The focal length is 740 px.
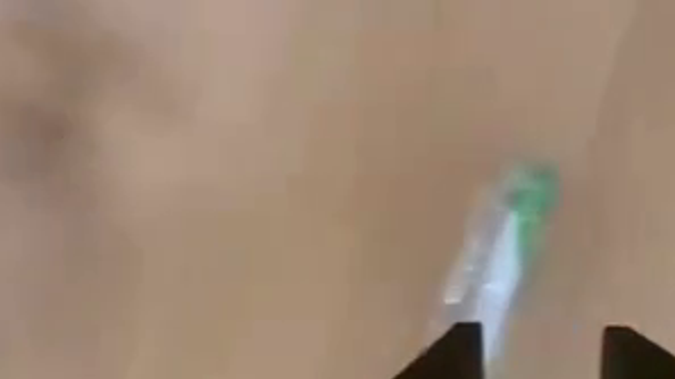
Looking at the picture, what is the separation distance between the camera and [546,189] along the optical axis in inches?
7.37

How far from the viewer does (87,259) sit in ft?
0.634

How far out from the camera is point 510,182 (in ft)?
0.615

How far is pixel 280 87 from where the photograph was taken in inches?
7.36

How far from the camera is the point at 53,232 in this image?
19.3 centimetres

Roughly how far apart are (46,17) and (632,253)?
0.156 m

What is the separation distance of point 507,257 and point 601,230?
2.6 centimetres

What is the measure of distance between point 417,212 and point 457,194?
12mm

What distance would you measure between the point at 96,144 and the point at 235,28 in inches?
1.71

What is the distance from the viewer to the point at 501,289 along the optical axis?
0.624 feet

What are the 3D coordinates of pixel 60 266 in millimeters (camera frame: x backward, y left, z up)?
(-193, 66, -19)

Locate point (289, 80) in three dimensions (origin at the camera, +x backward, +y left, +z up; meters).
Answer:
(-0.187, 0.011, 0.027)

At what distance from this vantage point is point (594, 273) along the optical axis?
189 mm

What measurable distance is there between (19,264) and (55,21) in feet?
0.194

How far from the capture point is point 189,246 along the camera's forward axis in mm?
192

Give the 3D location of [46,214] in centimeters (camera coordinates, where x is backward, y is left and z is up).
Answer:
(-19.2, 6.9, -0.6)

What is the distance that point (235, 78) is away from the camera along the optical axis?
0.615ft

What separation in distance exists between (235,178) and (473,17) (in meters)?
0.072
